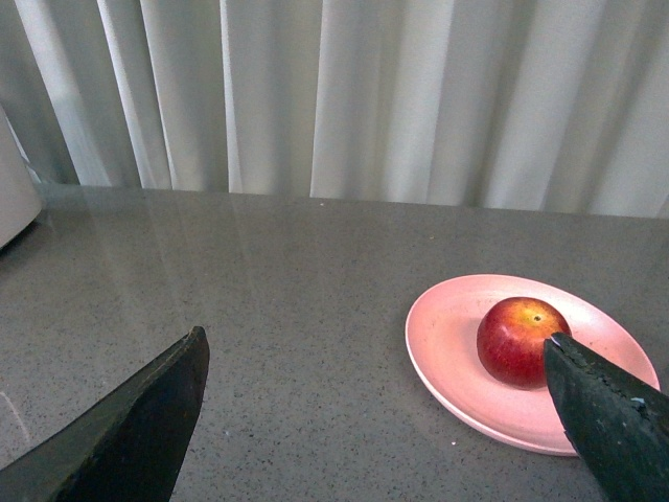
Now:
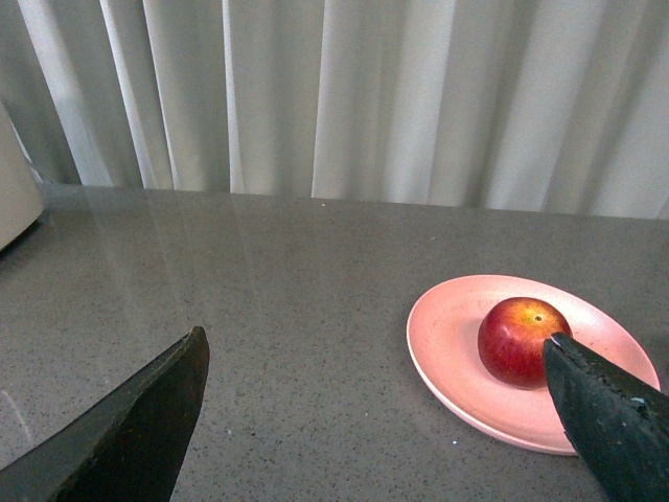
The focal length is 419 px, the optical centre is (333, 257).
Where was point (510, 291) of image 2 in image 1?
[509, 290]
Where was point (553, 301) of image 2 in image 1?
[552, 301]
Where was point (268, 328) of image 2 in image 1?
[266, 329]
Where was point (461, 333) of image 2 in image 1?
[460, 333]
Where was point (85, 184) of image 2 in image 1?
[83, 184]
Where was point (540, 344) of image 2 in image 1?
[540, 344]
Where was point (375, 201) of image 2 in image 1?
[374, 200]
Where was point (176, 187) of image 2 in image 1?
[174, 187]
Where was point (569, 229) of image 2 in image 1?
[568, 228]
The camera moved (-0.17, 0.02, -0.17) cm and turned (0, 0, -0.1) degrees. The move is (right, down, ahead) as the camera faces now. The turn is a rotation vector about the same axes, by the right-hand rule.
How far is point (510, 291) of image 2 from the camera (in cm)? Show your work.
Same point in image 1: (509, 290)
Lens distortion: small
Without the rotation = (509, 290) rotated by (0, 0, 0.1) degrees = (509, 290)
Shift in x = 509 - 510 = -1 px, too small to triangulate
Depth by eye: about 48.8 cm
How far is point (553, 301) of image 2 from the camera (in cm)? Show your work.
Same point in image 1: (552, 301)
Lens distortion: small
Without the rotation = (552, 301) rotated by (0, 0, 0.1) degrees = (552, 301)
Shift in x = 552 - 553 = -1 px, too small to triangulate
Depth by eye: about 46.8 cm
